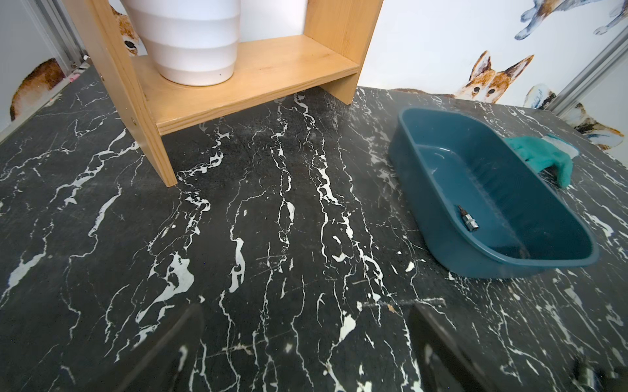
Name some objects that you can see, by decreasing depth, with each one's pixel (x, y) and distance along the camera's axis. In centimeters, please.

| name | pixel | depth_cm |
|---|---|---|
| teal glove | [540, 154] | 41.4 |
| wooden shelf | [265, 70] | 32.2 |
| teal plastic tub | [480, 209] | 31.5 |
| small metal connector | [470, 223] | 29.0 |
| white plant pot | [189, 42] | 21.9 |

